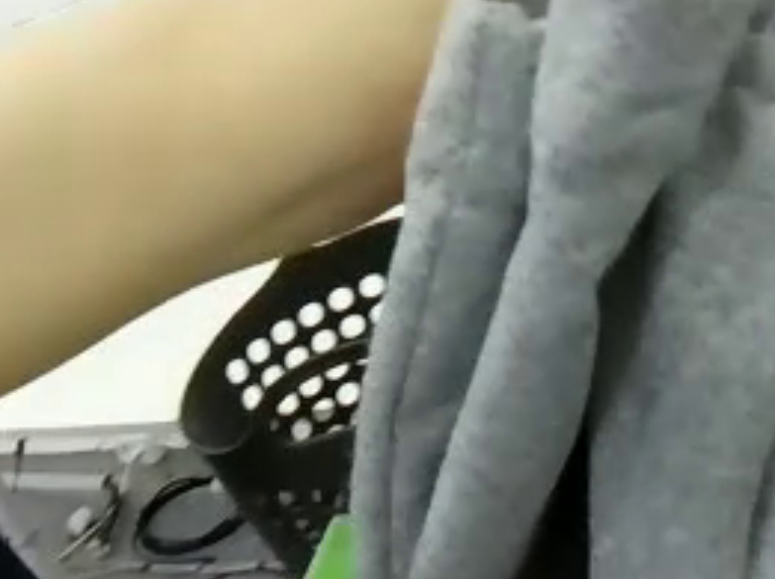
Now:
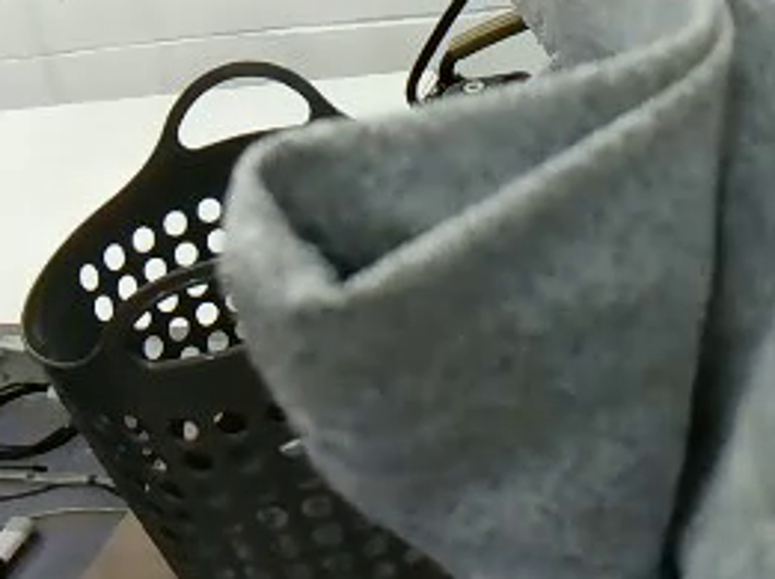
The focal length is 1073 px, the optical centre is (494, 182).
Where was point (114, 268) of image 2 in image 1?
[258, 361]
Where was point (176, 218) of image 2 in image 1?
[312, 309]
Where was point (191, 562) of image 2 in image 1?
out of view
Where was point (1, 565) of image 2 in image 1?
out of view
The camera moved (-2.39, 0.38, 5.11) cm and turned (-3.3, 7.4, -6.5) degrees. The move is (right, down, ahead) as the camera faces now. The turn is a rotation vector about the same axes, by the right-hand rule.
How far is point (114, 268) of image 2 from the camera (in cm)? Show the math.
Same point in image 1: (258, 361)
Lens distortion: too large to triangulate
Depth ~ 57.4 cm
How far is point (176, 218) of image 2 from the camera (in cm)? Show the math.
Same point in image 1: (312, 309)
Lens distortion: too large to triangulate
Depth ~ 62.0 cm
